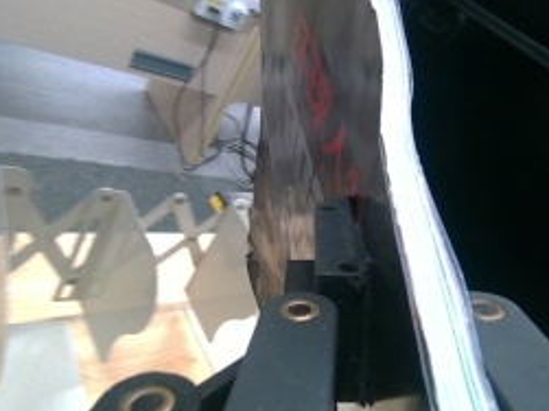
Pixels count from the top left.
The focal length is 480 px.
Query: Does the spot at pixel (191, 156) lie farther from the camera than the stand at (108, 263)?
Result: Yes
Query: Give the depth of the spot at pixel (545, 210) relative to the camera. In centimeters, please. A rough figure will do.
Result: 122 cm
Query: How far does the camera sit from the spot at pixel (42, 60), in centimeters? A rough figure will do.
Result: 205 cm
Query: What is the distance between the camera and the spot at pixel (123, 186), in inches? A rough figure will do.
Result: 66 in
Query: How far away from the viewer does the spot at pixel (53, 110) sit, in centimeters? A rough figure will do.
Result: 182 cm
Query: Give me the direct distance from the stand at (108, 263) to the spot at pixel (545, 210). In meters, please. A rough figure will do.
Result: 1.18 m
